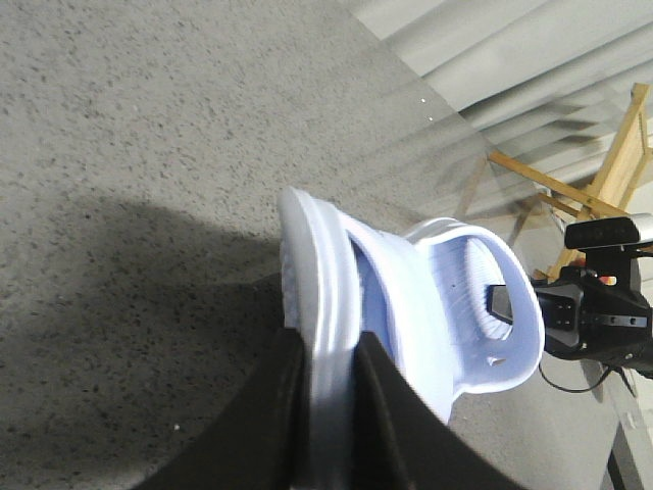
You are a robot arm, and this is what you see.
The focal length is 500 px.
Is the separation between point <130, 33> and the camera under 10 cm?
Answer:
no
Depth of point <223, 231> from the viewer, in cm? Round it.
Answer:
Roughly 26 cm from the viewpoint.
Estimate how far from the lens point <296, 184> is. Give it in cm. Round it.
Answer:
That's 34 cm.
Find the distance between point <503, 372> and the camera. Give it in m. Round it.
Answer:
Around 0.29 m.
